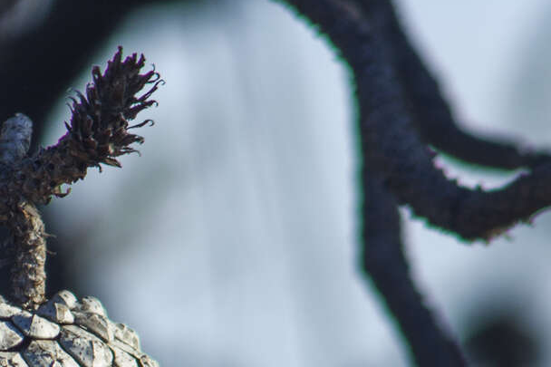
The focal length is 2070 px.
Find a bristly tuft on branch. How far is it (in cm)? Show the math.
Location: (112, 110)
Edge pixels: (82, 164), (142, 56)
Size in the image = sqrt((142 - 82)^2 + (164 - 56)^2) = 124 px
True size: about 1.7 cm
Depth = focal length * true size / size in the image = 2070 * 1.7 / 124 = 28.4 cm
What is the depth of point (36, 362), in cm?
33.0
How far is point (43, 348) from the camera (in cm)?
33.3
